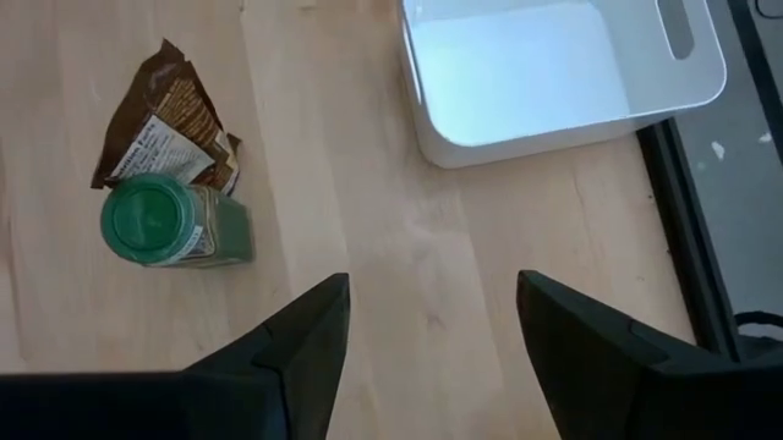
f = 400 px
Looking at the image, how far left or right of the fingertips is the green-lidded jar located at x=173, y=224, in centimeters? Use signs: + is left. 11.6
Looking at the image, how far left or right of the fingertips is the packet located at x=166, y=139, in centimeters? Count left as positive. 13.4
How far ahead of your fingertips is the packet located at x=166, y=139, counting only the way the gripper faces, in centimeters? 12.0
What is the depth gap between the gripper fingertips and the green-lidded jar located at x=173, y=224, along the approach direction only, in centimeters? 8.0
